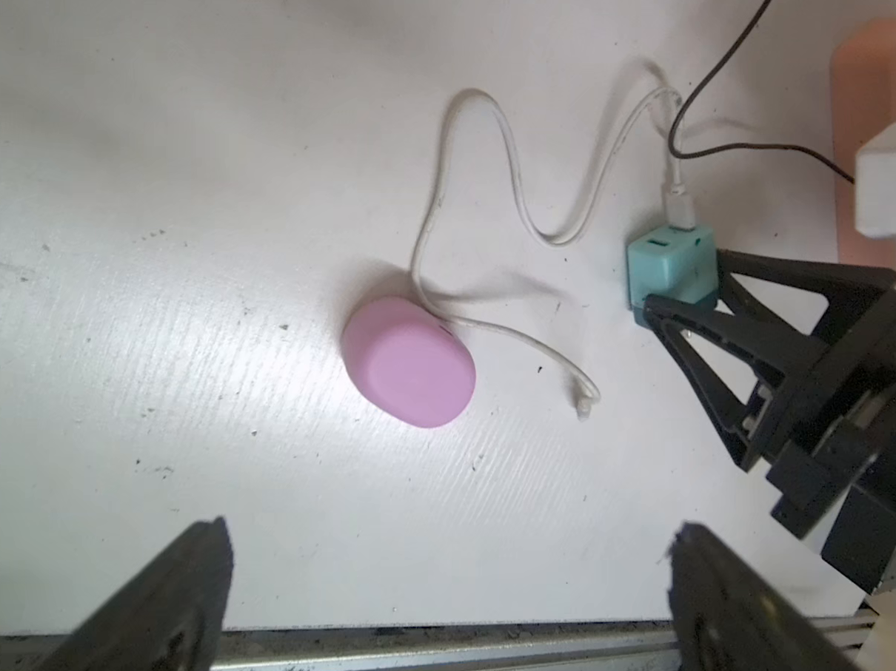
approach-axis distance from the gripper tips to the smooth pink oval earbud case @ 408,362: 10 cm.
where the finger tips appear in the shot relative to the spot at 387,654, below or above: Above.
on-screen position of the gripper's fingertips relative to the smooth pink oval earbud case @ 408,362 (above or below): Below.
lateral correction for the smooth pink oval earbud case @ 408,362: Left.
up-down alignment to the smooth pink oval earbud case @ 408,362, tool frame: 3 cm down.
